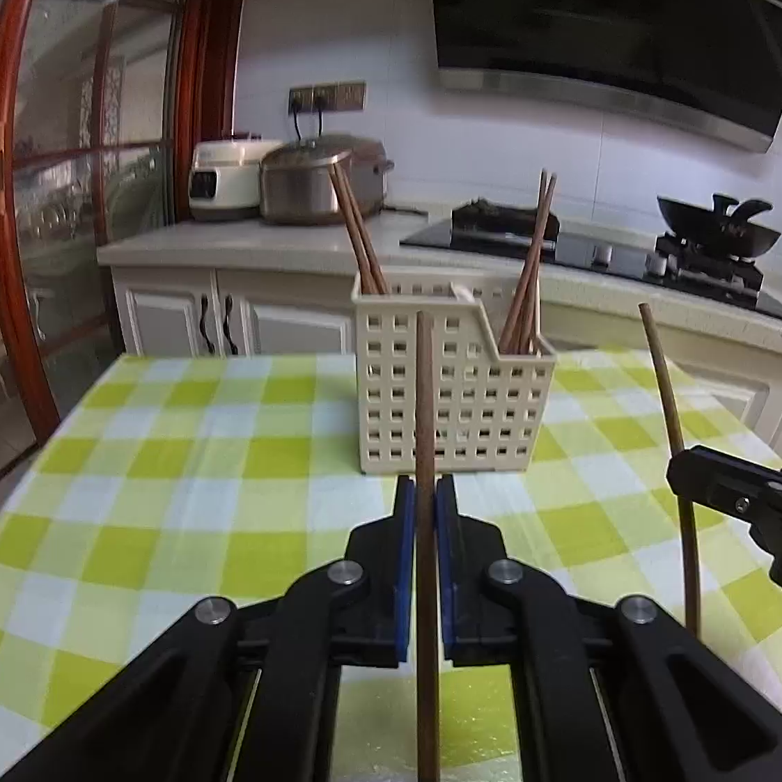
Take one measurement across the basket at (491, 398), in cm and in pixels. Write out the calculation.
True size ~ 16.4 cm
Edges: (452, 269), (457, 472)
Size in pixels = sqrt((457 - 452)**2 + (472 - 269)**2) = 203 px
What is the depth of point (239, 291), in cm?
76.1
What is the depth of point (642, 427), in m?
0.42
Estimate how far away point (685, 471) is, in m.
0.14
